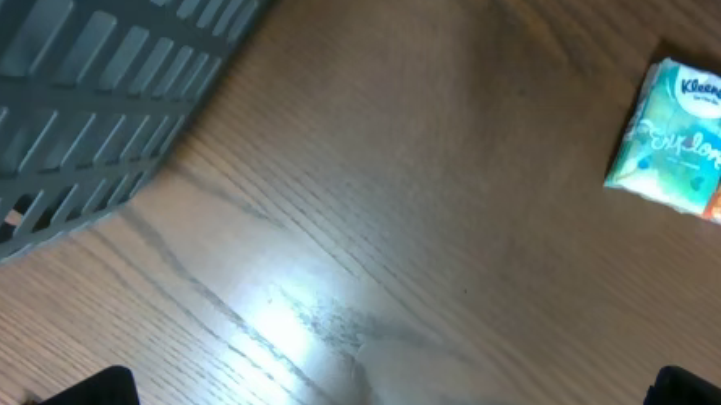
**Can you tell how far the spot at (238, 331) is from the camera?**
It's roughly 345 mm from the lens.

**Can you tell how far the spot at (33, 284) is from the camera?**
It's roughly 360 mm from the lens.

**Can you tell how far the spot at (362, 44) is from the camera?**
It's roughly 321 mm from the lens.

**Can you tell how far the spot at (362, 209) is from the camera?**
It's roughly 329 mm from the lens.

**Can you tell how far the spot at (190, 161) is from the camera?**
It's roughly 340 mm from the lens.

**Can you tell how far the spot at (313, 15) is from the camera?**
It's roughly 323 mm from the lens.

